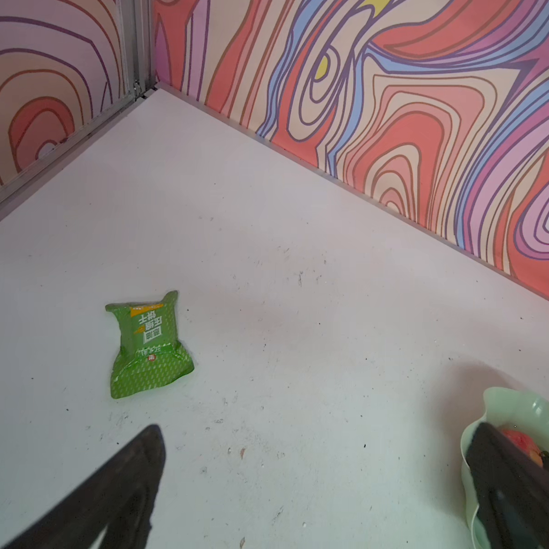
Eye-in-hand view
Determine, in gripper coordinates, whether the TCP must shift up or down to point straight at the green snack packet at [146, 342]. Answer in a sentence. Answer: Go down.
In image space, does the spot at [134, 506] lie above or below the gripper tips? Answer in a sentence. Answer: The spot at [134, 506] appears below the gripper tips in the picture.
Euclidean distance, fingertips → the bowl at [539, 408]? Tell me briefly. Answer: 420mm from the fingertips.
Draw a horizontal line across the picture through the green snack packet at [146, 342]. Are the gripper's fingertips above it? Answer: No.
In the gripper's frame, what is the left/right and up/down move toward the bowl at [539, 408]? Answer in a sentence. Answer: Shift 285mm to the right and 230mm down.
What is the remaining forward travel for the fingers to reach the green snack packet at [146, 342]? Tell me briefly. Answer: Estimated 169mm.
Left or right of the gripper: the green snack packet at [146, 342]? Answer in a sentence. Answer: I'd say left.
